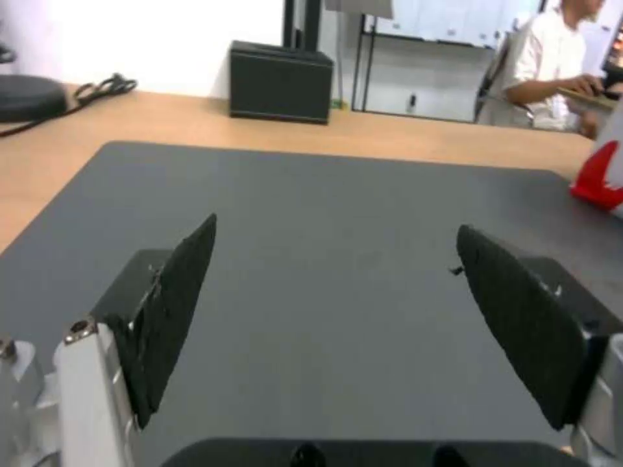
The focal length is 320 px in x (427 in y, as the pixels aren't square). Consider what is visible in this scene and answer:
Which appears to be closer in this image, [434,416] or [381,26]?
[434,416]

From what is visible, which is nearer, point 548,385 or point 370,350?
point 548,385

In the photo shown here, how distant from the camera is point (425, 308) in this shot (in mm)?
292

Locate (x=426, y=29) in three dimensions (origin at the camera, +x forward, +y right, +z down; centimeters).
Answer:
(269.9, 98.7, -132.8)

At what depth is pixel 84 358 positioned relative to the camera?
68mm

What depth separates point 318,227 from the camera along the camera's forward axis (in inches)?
14.44

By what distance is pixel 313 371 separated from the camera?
22.9 cm

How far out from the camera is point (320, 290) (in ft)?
0.953

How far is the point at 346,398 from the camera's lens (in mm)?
217

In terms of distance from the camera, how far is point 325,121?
0.657 m

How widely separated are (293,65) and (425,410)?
52.0 centimetres

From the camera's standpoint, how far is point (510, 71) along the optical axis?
6.249 ft

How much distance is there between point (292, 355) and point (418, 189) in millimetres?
326

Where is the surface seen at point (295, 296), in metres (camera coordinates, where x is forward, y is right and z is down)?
(0.281, -0.014, 0.041)

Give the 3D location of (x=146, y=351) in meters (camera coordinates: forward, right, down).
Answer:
(0.083, -0.043, 0.023)

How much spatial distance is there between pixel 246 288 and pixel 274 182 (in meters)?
0.180

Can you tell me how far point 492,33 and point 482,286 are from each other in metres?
3.479

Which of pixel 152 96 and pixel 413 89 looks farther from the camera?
pixel 413 89

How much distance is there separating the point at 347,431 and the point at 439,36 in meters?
3.100

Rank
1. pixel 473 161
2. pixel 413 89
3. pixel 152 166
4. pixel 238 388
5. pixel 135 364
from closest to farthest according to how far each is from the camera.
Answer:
pixel 135 364
pixel 238 388
pixel 152 166
pixel 473 161
pixel 413 89

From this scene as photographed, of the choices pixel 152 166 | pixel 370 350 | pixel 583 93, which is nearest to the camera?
pixel 370 350

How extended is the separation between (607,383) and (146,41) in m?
0.783

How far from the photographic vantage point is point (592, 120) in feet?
5.590
